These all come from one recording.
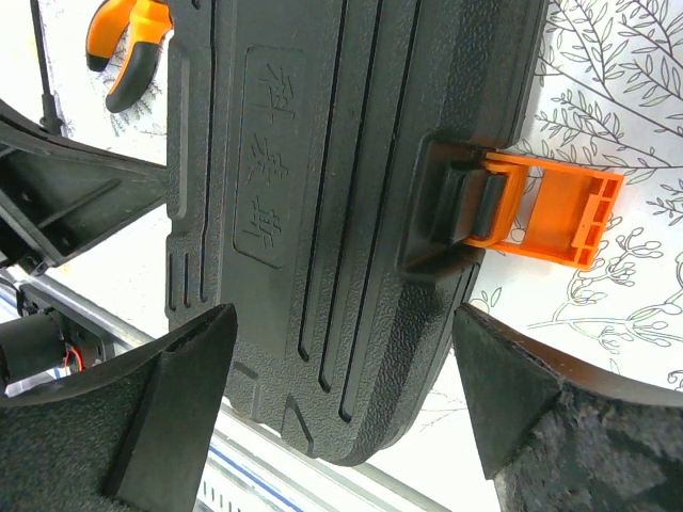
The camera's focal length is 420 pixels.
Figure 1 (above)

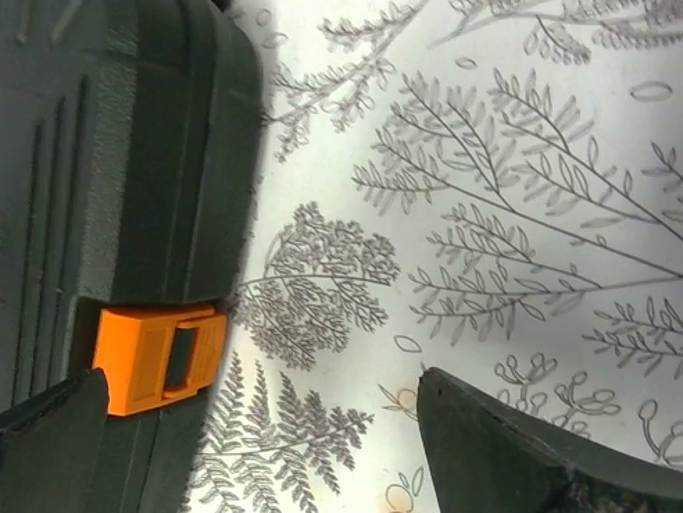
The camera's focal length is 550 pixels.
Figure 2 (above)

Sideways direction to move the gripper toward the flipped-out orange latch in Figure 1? Right.
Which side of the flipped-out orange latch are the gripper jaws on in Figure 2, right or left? Right.
